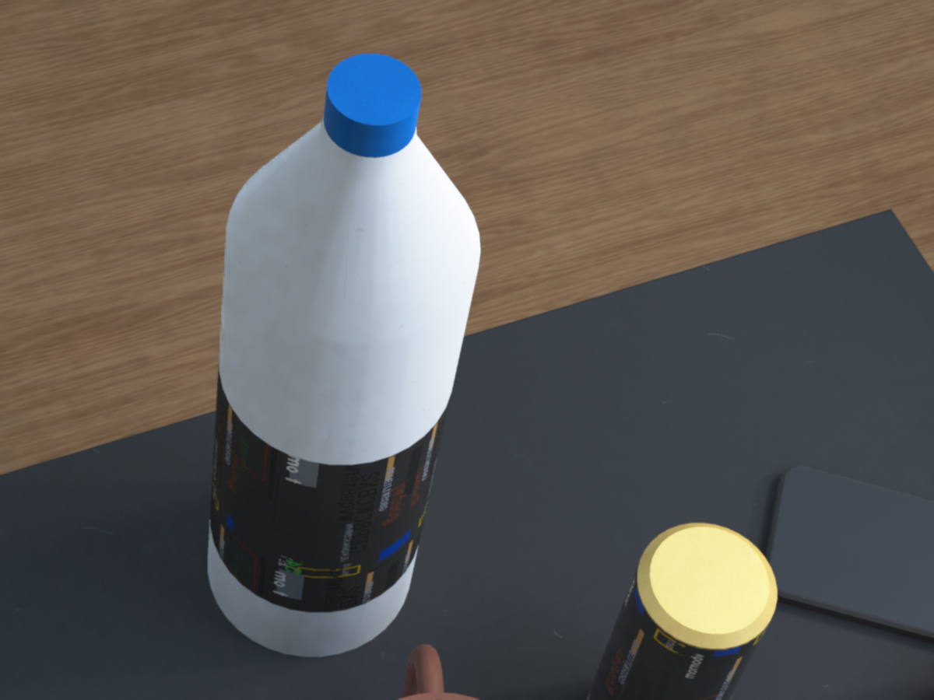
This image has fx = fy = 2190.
So how far away from us is the spot at pixel (798, 151) in this picture? Give it in centimetres. Roughly is fine.
=> 233cm
Quick one: the spot at pixel (701, 556) nearer the lens than the spot at pixel (40, 472)? (yes/no)
=> Yes
What's the range from the camera to the bottle at (335, 368)? Give it in centimetres. Roughly is fine.
=> 74cm
Which object, the spot at pixel (909, 600) or the spot at pixel (228, 331), has more distance to the camera?
=> The spot at pixel (909, 600)
Give the depth of the spot at pixel (14, 274) relative to the camera. Give it in centimetres. Roughly is fine.
=> 211cm
Depth estimate for the spot at pixel (331, 388), please. Give it in centimetres. Roughly is fine.
=> 75cm
Please estimate how far the bottle at (335, 368) lies from the spot at pixel (701, 556). Give it in centimetres. Roughly is fine.
=> 17cm
